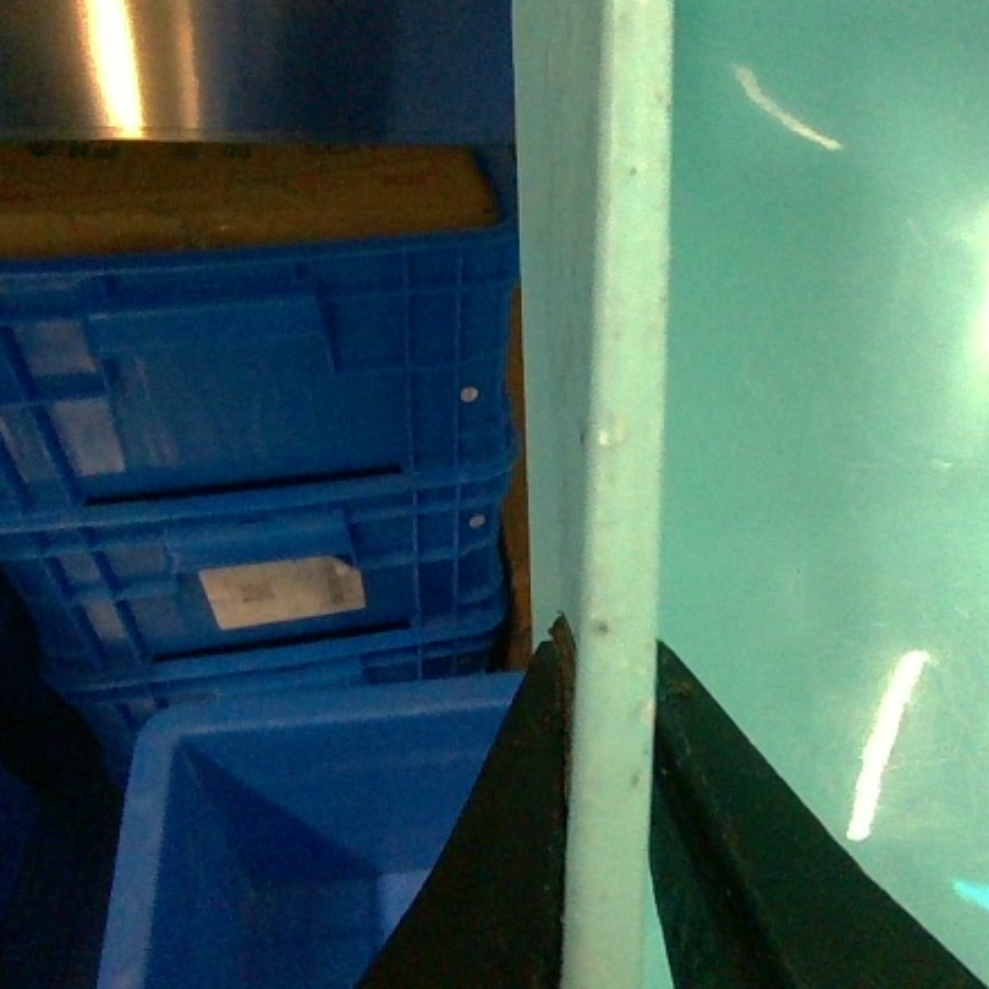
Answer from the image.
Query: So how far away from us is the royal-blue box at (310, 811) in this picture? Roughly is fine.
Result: The camera is separated from the royal-blue box at (310, 811) by 45 centimetres.
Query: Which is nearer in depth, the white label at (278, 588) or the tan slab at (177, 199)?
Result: Comparing how far the white label at (278, 588) and the tan slab at (177, 199) are from the camera, the nearer is the tan slab.
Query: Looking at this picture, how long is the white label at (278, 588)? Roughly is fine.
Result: In real life, the white label at (278, 588) is about 9 centimetres long.
